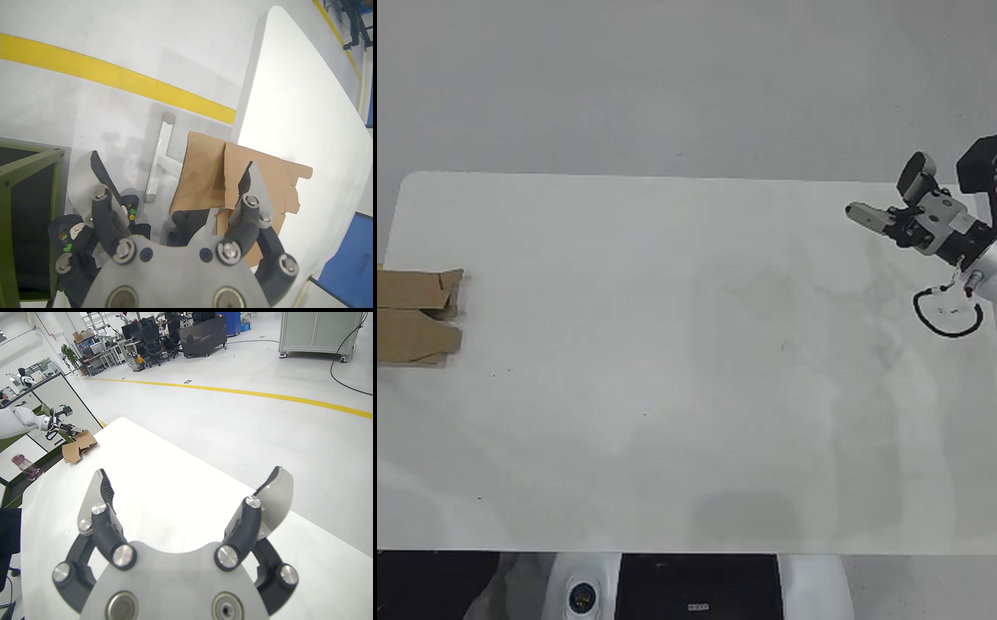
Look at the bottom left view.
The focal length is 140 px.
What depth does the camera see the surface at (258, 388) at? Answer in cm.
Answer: roughly 171.3 cm
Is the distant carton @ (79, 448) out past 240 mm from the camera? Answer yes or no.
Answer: yes
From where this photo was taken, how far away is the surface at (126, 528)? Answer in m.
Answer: roughly 0.337 m
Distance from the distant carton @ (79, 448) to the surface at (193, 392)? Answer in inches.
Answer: roughly 73.4 in
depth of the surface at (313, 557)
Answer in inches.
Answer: roughly 7.9 in
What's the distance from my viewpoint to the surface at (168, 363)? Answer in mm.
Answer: roughly 3310 mm
